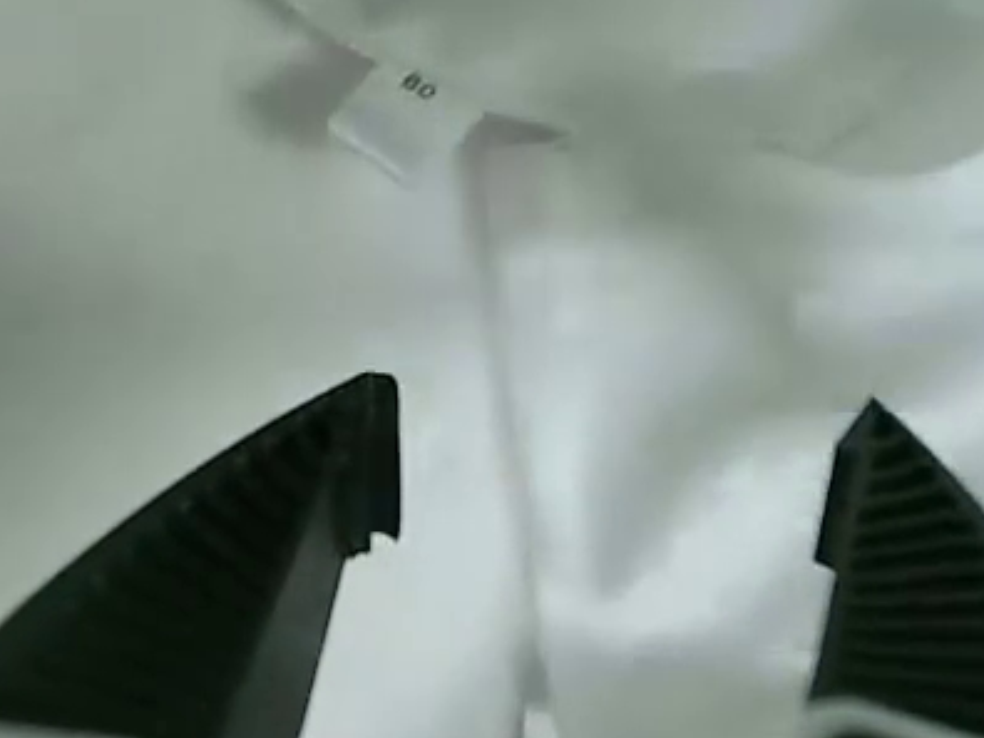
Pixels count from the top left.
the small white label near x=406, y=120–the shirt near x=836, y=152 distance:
6 cm
